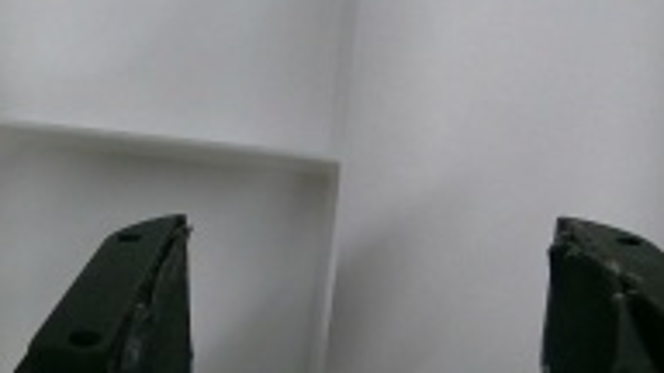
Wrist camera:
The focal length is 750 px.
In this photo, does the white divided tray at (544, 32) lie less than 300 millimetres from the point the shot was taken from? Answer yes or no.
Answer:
yes
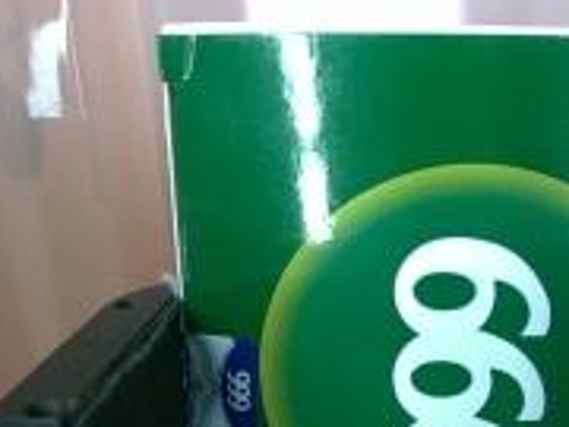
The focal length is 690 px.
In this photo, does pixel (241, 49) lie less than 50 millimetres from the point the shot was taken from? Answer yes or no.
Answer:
no
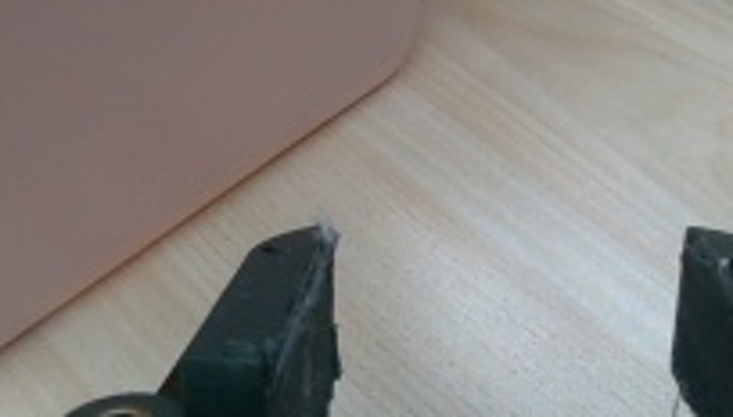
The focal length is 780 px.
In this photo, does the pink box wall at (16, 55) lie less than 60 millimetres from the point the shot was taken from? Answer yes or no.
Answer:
no
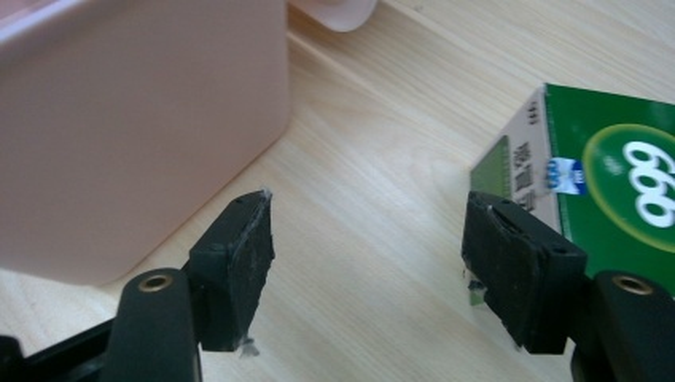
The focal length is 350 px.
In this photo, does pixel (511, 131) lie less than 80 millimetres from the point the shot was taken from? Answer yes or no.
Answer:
no
